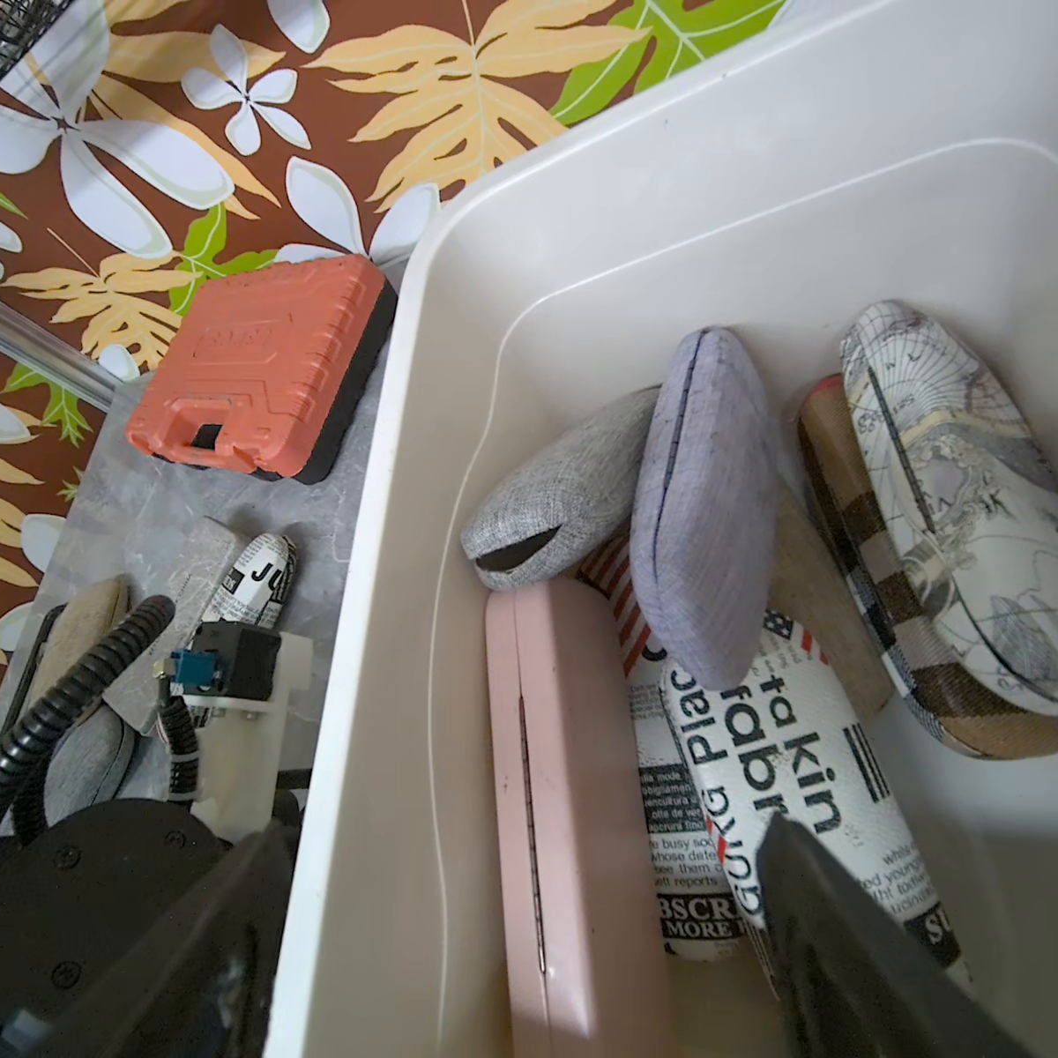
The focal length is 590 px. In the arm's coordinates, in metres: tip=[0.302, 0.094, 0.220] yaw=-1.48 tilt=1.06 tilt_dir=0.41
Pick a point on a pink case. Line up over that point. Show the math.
Pink case: pixel (587, 960)
Where the gripper would land: (725, 878)
Offset right in the image ~ -0.030 m
Offset up in the image ~ -0.020 m
Image right, in the arm's axes = (cos(yaw), sin(yaw)) = (cos(-1.48), sin(-1.48)) = (0.091, -0.996)
Image up, in the arm's axes = (-sin(yaw), cos(yaw)) = (0.996, 0.091)
Move = offset right * image right + offset up * image up = -0.030 * (0.091, -0.996) + (-0.020) * (0.996, 0.091) = (-0.023, 0.028) m
Goal = tip + move = (0.302, 0.094) + (-0.023, 0.028) = (0.279, 0.122) m
Length of the move = sqrt((-0.023)**2 + 0.028**2) = 0.036 m
Already lined up (within 0.02 m)? 0.036 >= 0.02, so no
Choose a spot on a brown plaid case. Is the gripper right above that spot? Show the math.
Brown plaid case: pixel (987, 729)
Where the gripper would land: (725, 878)
Offset right in the image ~ 0.092 m
Offset up in the image ~ 0.041 m
Image right, in the arm's axes = (cos(yaw), sin(yaw)) = (cos(-1.48), sin(-1.48)) = (0.091, -0.996)
Image up, in the arm's axes = (-sin(yaw), cos(yaw)) = (0.996, 0.091)
Move = offset right * image right + offset up * image up = 0.092 * (0.091, -0.996) + 0.041 * (0.996, 0.091) = (0.049, -0.088) m
Goal = tip + move = (0.302, 0.094) + (0.049, -0.088) = (0.351, 0.006) m
Length of the move = sqrt(0.049**2 + (-0.088)**2) = 0.101 m
Lined up (within 0.02 m)? 0.101 >= 0.02, so no
